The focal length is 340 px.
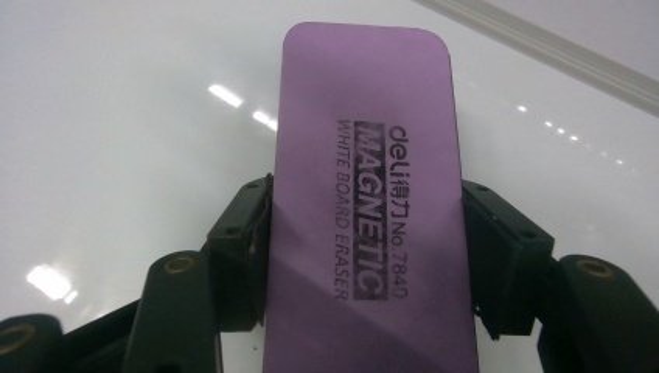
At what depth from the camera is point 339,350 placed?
7.1 cm

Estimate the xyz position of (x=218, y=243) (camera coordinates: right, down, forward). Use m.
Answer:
(-0.021, 0.011, 0.064)

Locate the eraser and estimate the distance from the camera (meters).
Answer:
(366, 226), 0.077 meters

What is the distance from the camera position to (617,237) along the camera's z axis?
0.441 feet

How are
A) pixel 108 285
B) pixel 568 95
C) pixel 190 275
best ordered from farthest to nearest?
pixel 568 95, pixel 108 285, pixel 190 275

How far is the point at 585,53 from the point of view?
166 millimetres

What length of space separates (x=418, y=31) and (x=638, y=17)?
178mm

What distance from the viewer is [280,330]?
2.80 inches

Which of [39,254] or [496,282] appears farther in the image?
[39,254]

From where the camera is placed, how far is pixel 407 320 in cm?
7.2

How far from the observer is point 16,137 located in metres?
0.137

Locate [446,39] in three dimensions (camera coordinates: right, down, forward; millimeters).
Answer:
(57, -70, 161)

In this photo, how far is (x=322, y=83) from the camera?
0.084m

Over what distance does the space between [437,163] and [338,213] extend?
0.089ft

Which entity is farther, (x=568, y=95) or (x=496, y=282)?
(x=568, y=95)

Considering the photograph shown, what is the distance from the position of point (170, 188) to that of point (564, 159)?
0.165 metres

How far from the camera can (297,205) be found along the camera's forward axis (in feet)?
0.253

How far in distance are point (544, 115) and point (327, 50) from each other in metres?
0.116
